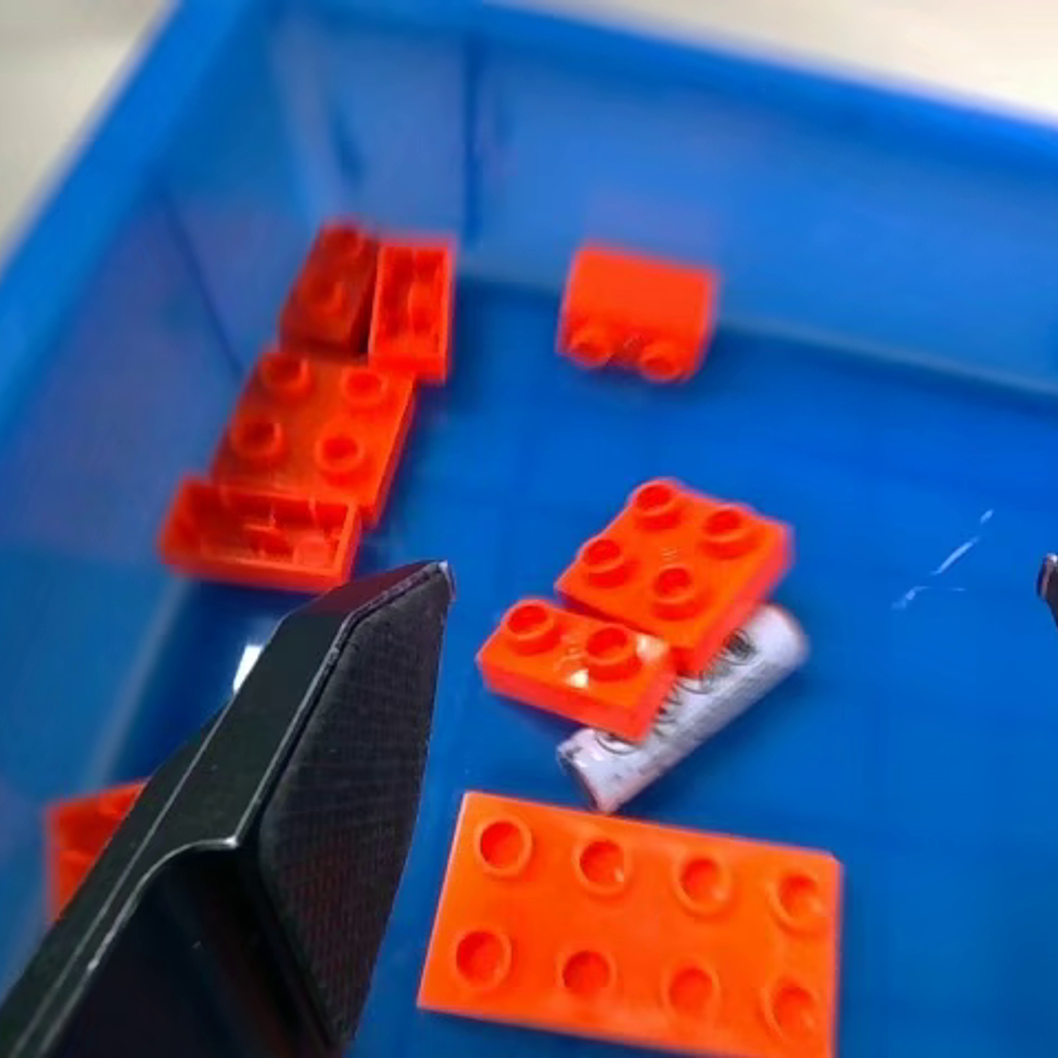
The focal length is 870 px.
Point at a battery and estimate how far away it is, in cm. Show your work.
Pixel: (684, 706)
Endpoints: (581, 781), (801, 631)
Apparent span = √((801 − 581)² + (781 − 631)²) = 266 px
Real span ≈ 5.0 cm
Depth = focal length × real span ÷ apparent span = 870 × 5.0 ÷ 266 = 16.4 cm
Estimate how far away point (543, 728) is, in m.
0.158
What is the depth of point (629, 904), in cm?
13.3
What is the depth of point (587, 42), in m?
0.159
